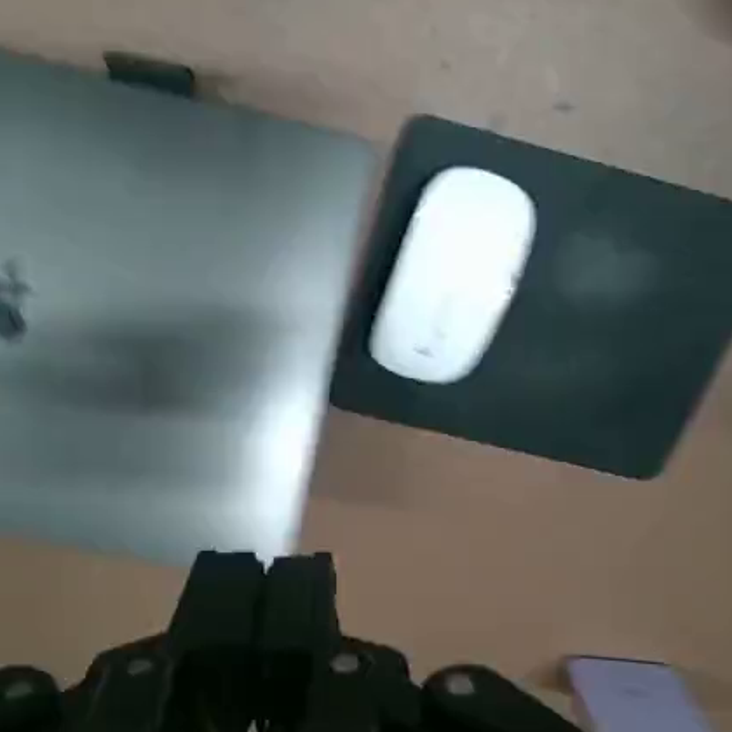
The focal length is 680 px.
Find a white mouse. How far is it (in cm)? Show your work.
Pixel: (466, 248)
Endpoints: (416, 379), (493, 175)
Span in the image = √((493 − 416)² + (379 − 175)²) = 218 px
Real span ≈ 10.9 cm
Depth = focal length × real span / span in the image = 680 × 10.9 / 218 = 34.0 cm
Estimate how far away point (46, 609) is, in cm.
45.3
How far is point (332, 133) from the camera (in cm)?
30.7
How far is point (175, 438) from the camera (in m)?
0.31
